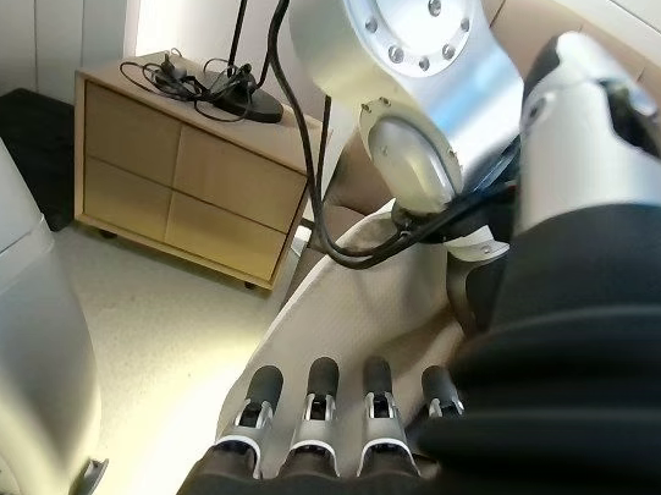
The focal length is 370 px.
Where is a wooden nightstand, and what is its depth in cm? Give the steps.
Pixel: (209, 192)
Edge pixels: (76, 144), (303, 205)
Apparent size = √((303 - 76)² + (205 - 144)²) = 235 px
Actual size ≈ 42.5 cm
Distance from the camera = focal length · actual size / apparent size = 370 · 42.5 / 235 = 66.9 cm
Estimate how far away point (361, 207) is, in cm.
94.1
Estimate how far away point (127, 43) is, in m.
0.880
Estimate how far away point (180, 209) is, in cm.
75.1
